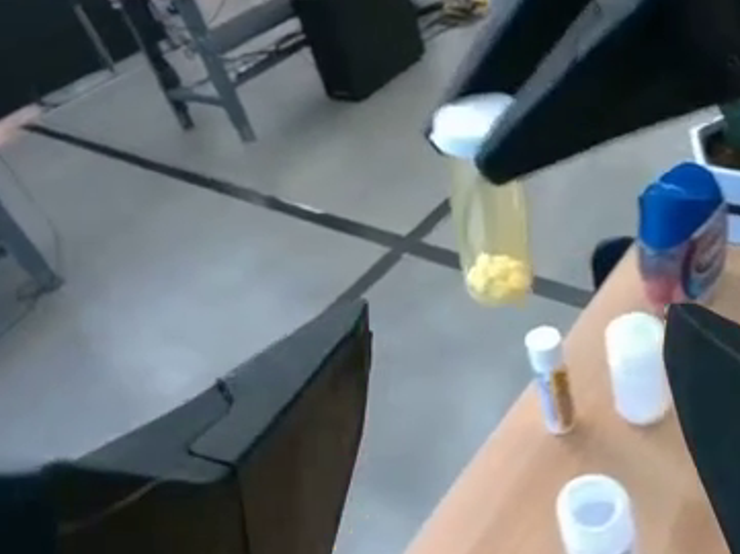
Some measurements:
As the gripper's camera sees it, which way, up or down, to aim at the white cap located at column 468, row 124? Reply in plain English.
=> In this camera frame, the fingers aim at the white cap located at column 468, row 124 once they move up.
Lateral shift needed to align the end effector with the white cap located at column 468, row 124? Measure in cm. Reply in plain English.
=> Centering the tool tip on the white cap located at column 468, row 124 calls for a sideways translation of 1.1 centimeters left.
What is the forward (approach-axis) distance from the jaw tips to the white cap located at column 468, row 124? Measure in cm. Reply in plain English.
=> The approach-axis offset between the TCP and the white cap located at column 468, row 124 is 9.6 centimeters.
